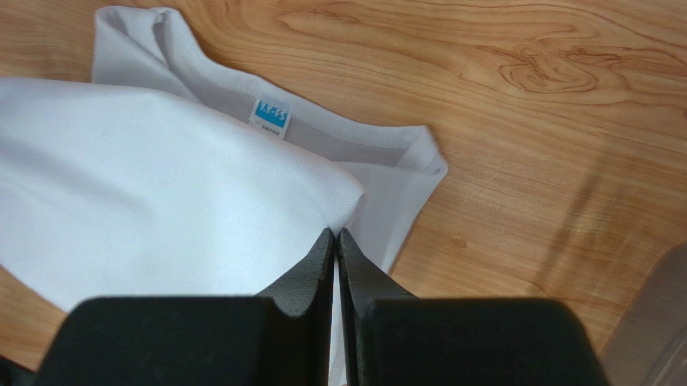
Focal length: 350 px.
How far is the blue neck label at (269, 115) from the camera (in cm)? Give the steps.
Actual size ≈ 2.5 cm
Endpoints: (252, 109), (289, 123)
Size in pixels = √((289 − 252)² + (123 − 109)²) = 40 px
Depth = focal length × actual size / size in pixels = 350 × 2.5 / 40 = 21.9 cm
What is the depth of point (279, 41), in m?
0.20
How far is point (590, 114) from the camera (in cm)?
17.3
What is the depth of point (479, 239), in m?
0.20
